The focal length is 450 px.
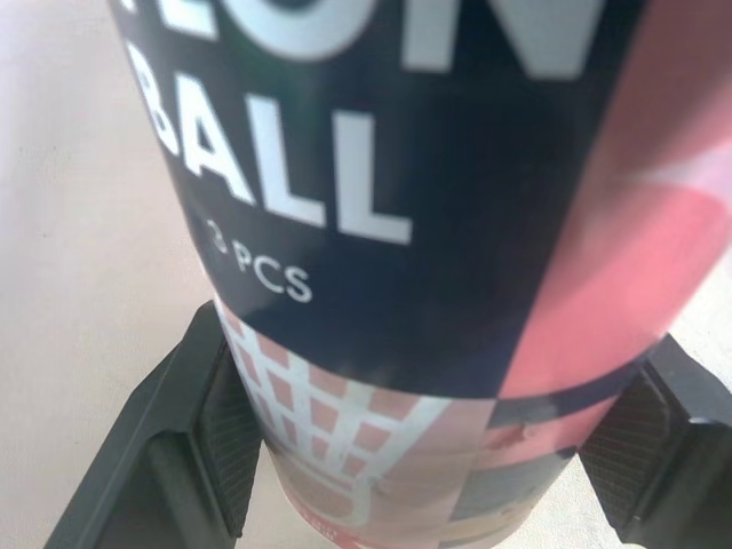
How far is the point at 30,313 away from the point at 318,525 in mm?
91

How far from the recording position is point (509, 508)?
0.066 m

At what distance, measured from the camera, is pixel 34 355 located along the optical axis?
10.9cm

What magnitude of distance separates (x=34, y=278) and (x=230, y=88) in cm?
10.6

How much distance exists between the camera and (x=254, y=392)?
0.208 ft

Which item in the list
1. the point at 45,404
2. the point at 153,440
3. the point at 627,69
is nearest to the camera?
the point at 627,69

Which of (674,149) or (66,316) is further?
(66,316)

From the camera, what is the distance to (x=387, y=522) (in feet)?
0.214

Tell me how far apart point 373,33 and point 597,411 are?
0.054 meters

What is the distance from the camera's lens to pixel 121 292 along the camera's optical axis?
0.388 feet

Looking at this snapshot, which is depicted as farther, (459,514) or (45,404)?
(45,404)

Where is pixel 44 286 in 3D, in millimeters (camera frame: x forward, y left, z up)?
(116, 84, -3)

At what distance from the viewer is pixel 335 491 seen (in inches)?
2.55

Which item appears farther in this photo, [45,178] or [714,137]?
[45,178]

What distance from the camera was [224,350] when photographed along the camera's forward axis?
6.5cm

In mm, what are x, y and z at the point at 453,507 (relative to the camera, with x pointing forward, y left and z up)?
(62, -12, -32)

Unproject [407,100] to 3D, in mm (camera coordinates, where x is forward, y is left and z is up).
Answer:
(38, -3, 15)

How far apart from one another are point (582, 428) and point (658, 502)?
0.049ft

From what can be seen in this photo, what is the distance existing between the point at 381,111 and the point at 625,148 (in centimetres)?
2.2

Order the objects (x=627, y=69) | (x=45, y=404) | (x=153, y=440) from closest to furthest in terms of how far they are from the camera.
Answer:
(x=627, y=69), (x=153, y=440), (x=45, y=404)

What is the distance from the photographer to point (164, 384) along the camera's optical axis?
6.0 centimetres

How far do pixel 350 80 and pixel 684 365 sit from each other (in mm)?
59

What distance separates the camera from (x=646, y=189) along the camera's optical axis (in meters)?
0.042
